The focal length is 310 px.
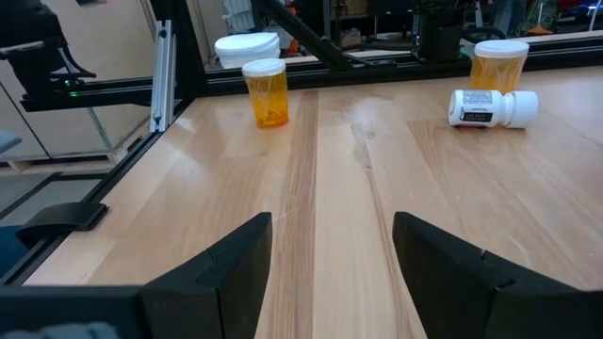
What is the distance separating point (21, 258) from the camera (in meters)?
0.231

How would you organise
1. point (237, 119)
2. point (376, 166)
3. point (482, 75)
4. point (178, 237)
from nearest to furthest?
point (178, 237), point (376, 166), point (482, 75), point (237, 119)

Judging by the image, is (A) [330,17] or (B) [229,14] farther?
(A) [330,17]

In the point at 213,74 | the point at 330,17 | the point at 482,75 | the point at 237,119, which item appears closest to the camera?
the point at 482,75

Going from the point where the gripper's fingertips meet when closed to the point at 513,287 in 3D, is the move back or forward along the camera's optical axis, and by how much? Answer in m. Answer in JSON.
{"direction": "back", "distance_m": 0.053}

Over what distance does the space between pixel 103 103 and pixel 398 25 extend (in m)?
3.957

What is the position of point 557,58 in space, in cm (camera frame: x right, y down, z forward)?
(33.6, -14.9, 40.2)

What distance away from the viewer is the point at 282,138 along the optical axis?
321 millimetres

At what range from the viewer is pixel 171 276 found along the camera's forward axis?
62mm

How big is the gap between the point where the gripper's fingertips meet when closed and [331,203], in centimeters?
11.8

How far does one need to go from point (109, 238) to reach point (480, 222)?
0.255 metres

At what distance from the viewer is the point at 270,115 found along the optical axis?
337mm

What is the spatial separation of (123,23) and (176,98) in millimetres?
2107

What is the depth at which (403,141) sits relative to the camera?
0.291 metres

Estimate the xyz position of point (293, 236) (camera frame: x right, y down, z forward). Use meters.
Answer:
(-0.006, 0.043, 0.202)

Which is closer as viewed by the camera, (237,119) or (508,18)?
(237,119)

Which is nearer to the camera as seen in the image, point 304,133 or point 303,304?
point 303,304

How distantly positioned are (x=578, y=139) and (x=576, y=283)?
170mm

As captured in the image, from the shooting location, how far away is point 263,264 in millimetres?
90

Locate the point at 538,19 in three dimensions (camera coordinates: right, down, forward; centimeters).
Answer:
(249.7, -161.4, 322.2)

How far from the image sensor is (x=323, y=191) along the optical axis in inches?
9.43

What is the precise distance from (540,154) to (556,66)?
247 millimetres

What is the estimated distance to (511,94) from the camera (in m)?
0.276

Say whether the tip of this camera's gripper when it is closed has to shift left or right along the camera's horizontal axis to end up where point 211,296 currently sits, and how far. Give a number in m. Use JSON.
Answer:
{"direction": "left", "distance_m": 0.027}

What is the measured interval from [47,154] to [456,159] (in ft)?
8.180

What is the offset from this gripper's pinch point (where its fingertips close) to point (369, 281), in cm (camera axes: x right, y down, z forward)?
(2.6, 4.2, 5.9)

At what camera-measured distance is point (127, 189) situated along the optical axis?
26.9 centimetres
